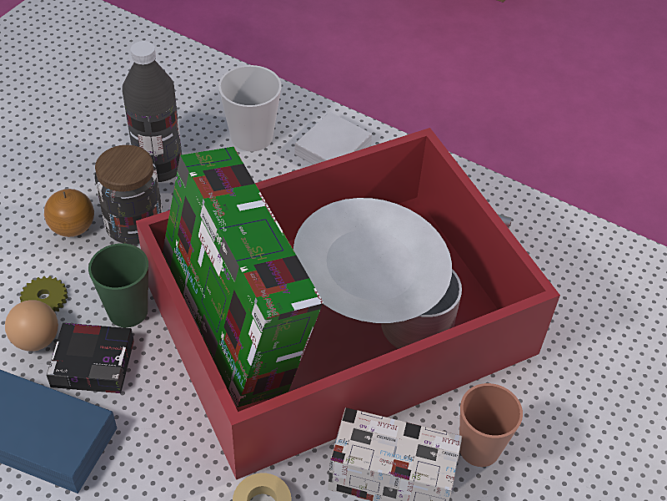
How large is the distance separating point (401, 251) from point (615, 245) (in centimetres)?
32.6

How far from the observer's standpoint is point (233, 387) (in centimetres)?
105.0

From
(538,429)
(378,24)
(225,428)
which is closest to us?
(225,428)

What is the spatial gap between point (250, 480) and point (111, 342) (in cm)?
24.2

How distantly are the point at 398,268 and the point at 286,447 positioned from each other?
9.89 inches

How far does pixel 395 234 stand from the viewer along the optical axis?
46.99 inches

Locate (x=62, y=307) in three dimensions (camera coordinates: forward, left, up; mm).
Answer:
(1211, 337, -71)

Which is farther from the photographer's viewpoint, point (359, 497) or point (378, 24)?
point (378, 24)

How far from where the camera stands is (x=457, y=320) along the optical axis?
3.999ft

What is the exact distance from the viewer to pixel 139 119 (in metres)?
1.266

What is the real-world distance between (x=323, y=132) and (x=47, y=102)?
417mm

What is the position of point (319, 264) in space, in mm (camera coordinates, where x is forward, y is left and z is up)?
(1145, 16, -16)

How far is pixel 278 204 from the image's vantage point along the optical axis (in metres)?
1.225

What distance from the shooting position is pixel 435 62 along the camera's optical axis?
2.656m

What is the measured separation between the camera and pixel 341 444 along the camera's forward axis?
1026mm

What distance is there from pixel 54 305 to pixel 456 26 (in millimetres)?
1845

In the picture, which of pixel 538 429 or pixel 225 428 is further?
pixel 538 429

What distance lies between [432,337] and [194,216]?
28.9 centimetres

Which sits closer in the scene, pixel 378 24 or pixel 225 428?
pixel 225 428

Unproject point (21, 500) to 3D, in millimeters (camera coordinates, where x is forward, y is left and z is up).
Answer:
(1047, 336, -269)

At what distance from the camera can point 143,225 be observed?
1145 millimetres

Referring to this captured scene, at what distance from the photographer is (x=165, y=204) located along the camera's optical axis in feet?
4.359

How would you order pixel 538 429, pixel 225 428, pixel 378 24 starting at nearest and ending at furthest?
pixel 225 428
pixel 538 429
pixel 378 24
